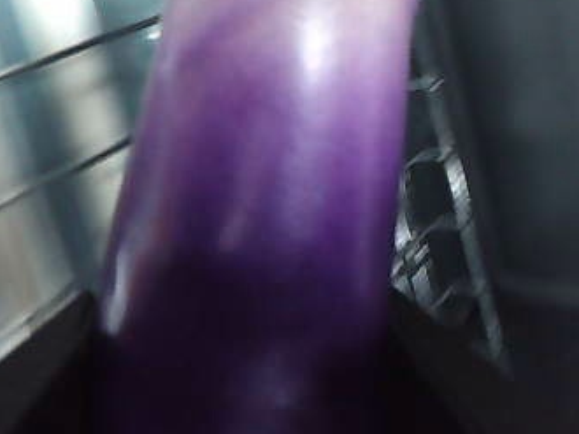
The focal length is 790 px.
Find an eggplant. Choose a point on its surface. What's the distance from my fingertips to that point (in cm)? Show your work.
Where the fingertips would meet: pixel (239, 316), depth ≈ 12.3 cm
Eggplant: pixel (272, 234), depth ≈ 9.1 cm
Ahead = object depth - fingertip depth = 9.1 - 12.3 = -3.2 cm
Right of the fingertips ≈ 0.4 cm
Down from the fingertips ≈ -1.7 cm
Distance = sqrt(ahead^2 + right^2 + down^2) = sqrt((-3.2)^2 + 0.4^2 + (-1.7)^2) = 3.6 cm
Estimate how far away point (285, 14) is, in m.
0.094
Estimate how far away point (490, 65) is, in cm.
33.5
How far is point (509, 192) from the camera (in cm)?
35.0
